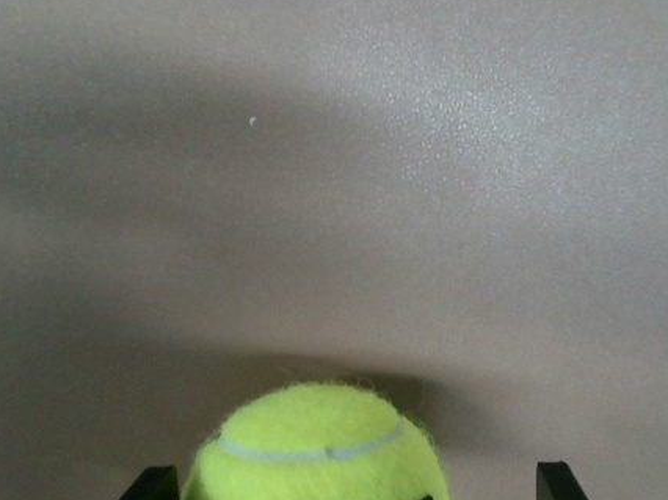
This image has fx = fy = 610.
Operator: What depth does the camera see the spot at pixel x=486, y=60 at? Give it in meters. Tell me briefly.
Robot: Somewhere near 0.160 m.
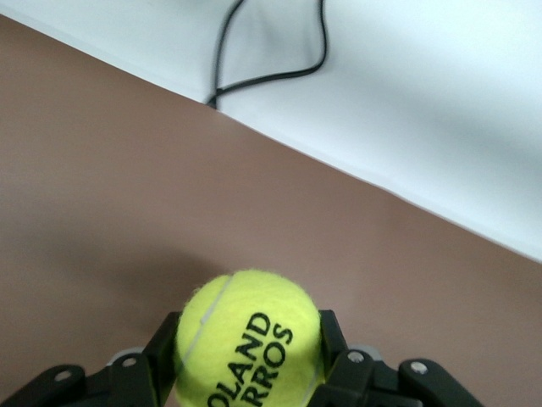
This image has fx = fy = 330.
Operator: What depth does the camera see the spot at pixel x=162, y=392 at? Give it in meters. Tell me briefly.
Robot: Somewhere near 0.120 m.
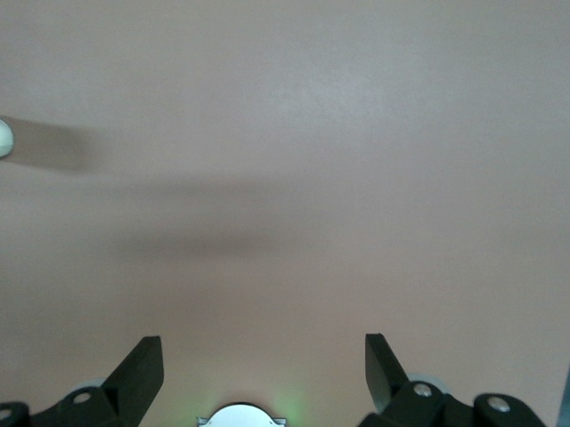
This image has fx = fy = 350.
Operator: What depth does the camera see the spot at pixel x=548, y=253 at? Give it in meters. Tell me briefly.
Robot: Somewhere near 0.644 m.
